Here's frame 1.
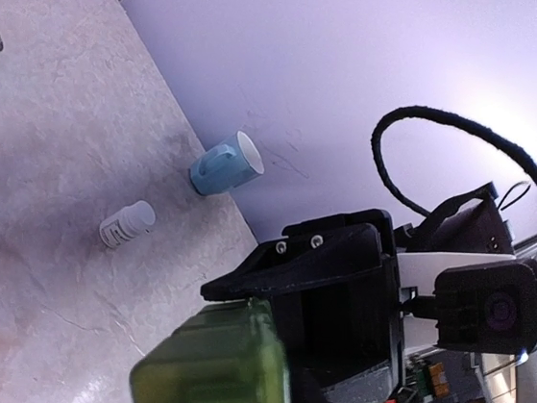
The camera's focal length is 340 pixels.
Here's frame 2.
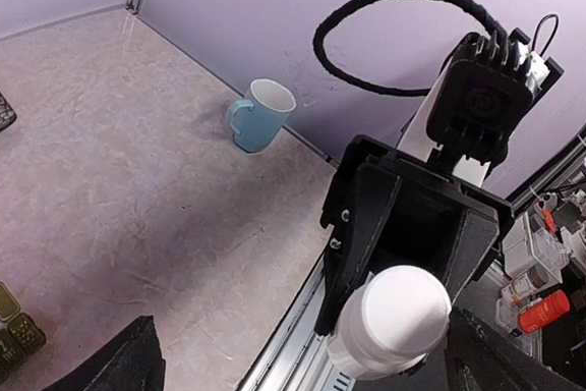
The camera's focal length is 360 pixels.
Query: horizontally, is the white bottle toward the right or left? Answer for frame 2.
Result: Right.
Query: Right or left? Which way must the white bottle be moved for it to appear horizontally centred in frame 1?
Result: Right.
